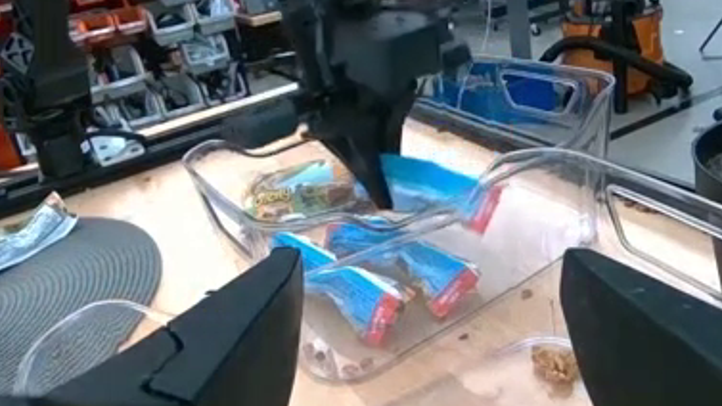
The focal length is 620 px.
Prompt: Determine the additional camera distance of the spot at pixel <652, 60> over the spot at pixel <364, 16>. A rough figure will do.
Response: 225 cm.

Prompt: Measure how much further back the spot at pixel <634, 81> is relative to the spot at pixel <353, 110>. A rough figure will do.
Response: 224 cm.

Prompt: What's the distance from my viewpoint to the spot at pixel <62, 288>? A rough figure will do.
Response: 50 cm.

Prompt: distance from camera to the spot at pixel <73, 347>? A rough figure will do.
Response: 42 cm.

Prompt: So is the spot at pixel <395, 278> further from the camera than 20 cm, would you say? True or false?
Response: True.

